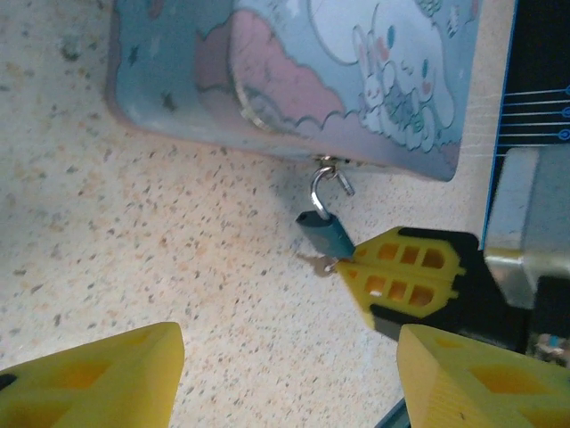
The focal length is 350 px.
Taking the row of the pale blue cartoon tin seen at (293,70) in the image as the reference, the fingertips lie below it.
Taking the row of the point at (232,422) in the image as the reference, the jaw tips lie above it.
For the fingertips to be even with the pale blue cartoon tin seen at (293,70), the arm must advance 3.0 centimetres.
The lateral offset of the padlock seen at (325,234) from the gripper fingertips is 1.7 centimetres to the right.
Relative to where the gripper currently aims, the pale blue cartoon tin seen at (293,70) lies 0.0 centimetres to the right and 6.5 centimetres up.
